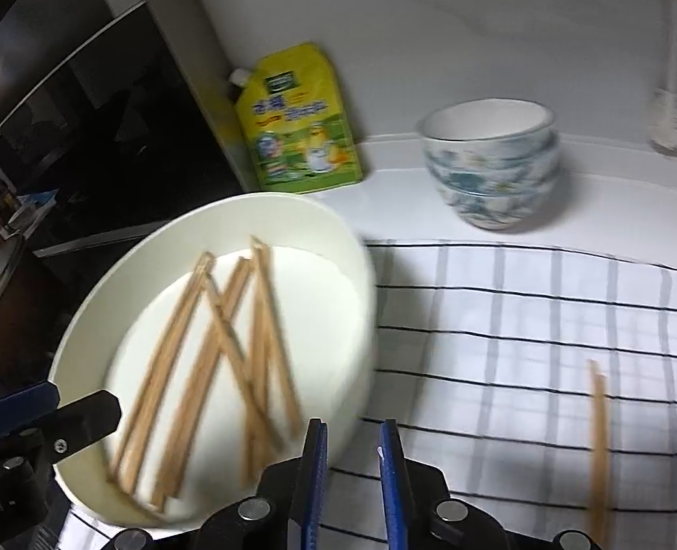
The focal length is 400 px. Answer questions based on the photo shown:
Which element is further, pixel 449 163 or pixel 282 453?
pixel 449 163

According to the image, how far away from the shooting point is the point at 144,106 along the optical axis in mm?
401

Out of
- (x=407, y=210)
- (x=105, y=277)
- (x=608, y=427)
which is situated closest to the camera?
(x=608, y=427)

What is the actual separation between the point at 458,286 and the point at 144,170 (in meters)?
0.42

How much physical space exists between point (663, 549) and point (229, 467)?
0.29m

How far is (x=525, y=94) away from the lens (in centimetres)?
35.5

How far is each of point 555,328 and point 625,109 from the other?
0.874 ft

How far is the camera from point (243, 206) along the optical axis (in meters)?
0.36

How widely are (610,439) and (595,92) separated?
0.34m

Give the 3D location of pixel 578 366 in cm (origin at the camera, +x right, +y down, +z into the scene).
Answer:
(17.0, 5.9, 24.0)

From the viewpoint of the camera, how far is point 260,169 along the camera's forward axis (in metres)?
0.49

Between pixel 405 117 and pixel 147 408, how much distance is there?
394 millimetres

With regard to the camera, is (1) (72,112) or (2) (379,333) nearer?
(2) (379,333)

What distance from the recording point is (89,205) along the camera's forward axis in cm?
57.0

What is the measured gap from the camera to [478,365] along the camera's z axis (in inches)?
10.46

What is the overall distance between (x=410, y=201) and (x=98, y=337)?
0.35 meters

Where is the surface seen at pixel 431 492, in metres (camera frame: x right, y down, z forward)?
(0.022, 0.051, 0.082)

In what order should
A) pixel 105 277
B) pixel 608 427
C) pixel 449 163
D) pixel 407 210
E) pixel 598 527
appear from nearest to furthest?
1. pixel 598 527
2. pixel 608 427
3. pixel 449 163
4. pixel 105 277
5. pixel 407 210

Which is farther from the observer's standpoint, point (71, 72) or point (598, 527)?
point (71, 72)

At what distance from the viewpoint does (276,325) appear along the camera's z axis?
31.4 cm

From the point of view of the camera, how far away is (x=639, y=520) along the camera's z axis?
156 millimetres

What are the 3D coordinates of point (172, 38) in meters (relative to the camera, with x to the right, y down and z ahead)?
(-0.170, -0.253, 0.337)

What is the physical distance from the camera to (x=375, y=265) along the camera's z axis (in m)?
0.35
